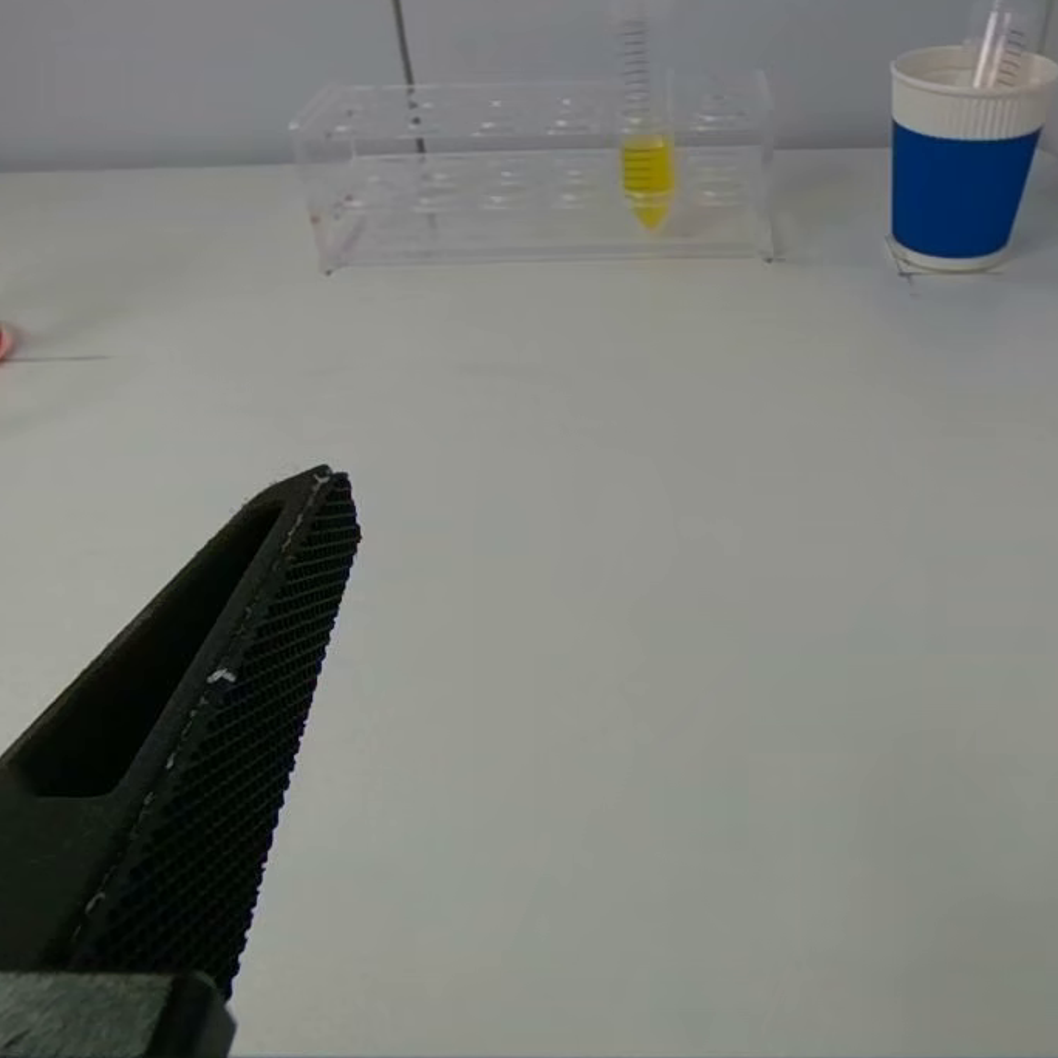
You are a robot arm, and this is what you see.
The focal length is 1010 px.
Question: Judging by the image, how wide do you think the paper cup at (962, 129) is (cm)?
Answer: About 6.3 centimeters across.

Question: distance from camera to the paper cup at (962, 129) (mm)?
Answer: Estimated at 452 millimeters.

